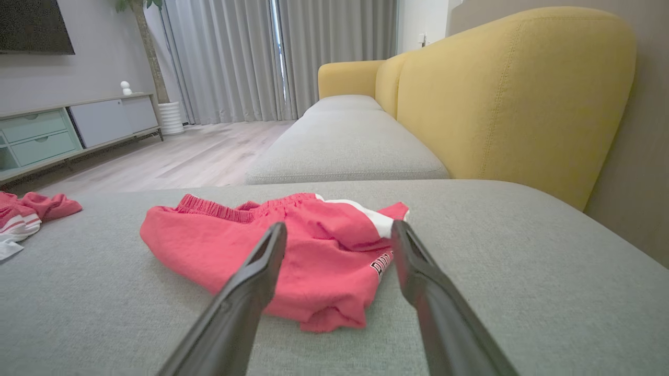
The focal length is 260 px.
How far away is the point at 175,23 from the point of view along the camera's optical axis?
126.20 inches

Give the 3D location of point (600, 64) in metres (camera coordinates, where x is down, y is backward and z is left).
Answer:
(-0.282, -0.472, -0.519)

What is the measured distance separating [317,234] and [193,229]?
0.400 ft

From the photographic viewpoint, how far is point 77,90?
7.128ft

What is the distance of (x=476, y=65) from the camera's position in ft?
1.926

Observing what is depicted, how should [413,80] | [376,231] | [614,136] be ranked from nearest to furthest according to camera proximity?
[376,231] < [614,136] < [413,80]

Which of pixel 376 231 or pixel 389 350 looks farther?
pixel 376 231

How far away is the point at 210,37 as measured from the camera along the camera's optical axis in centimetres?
327.6

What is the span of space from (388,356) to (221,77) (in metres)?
4.129

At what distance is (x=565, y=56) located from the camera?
47.3cm

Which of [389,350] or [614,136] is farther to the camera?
[614,136]

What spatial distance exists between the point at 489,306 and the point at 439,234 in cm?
10.5

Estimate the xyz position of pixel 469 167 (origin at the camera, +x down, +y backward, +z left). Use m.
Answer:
(-0.102, -0.633, -0.333)

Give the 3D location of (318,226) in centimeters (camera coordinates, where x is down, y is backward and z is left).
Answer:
(1.8, -24.6, 1.6)

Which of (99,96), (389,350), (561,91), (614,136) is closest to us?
(389,350)

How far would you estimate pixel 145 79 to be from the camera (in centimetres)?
294.3

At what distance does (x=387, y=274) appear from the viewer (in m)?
0.251

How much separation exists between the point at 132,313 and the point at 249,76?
387.8 centimetres

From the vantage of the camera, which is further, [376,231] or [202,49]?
[202,49]

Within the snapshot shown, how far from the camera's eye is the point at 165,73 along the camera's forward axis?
10.836 feet

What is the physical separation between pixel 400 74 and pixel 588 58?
111.7 centimetres

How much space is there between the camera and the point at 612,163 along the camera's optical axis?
0.563m

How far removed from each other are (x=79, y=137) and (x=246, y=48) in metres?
2.263
